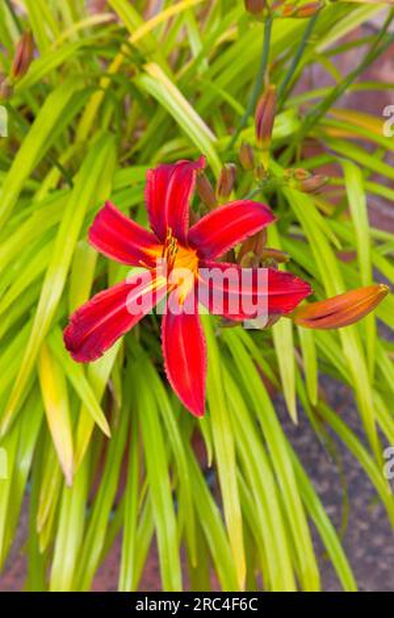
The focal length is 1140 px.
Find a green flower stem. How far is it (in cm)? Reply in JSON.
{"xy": [256, 83], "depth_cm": 78.4}
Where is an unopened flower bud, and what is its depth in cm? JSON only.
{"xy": [340, 308], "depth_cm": 62.1}
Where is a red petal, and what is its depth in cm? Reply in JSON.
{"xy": [185, 358], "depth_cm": 61.0}
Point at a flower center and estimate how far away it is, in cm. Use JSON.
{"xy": [180, 267], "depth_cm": 63.3}
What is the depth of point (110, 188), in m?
0.905
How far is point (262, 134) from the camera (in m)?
0.708
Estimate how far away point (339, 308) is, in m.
0.622
